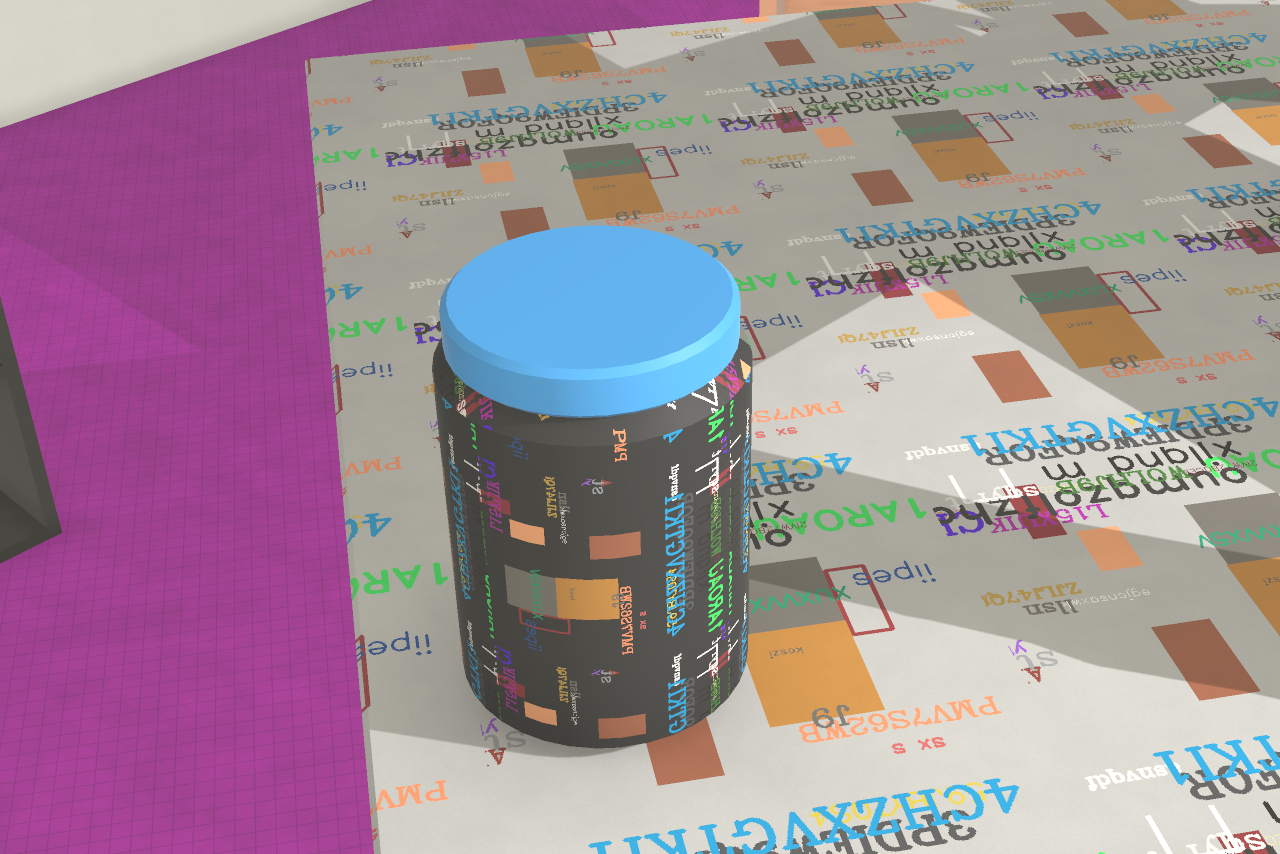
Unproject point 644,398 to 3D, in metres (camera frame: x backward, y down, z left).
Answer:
(-0.451, -0.007, -0.001)

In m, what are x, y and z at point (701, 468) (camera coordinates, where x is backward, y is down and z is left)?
(-0.470, 0.011, -0.016)

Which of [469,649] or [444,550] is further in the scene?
[444,550]

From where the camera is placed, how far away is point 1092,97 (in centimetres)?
89.8

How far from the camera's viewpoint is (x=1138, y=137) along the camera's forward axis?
0.858 metres

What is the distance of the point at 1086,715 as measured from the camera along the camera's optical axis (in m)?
0.528

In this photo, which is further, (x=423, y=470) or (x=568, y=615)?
(x=423, y=470)

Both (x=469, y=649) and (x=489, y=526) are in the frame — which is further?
(x=469, y=649)

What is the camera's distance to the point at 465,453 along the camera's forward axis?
1.551 feet

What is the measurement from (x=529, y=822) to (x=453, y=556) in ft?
0.259

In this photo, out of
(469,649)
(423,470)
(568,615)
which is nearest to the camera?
(568,615)

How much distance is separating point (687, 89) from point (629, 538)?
49.3 cm

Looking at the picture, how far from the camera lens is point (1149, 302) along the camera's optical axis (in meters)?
0.727

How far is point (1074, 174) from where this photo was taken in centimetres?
82.6

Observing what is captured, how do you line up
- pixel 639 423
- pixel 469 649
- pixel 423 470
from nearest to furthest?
1. pixel 639 423
2. pixel 469 649
3. pixel 423 470

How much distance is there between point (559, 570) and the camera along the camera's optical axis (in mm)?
476

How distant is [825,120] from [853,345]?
215 mm

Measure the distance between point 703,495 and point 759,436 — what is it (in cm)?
18.1

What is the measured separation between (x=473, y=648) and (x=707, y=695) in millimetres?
70

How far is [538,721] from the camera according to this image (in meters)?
0.512

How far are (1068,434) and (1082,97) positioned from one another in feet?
1.014

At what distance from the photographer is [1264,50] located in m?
0.943

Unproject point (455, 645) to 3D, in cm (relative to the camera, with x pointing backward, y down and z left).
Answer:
(-56.0, 7.0, 5.9)
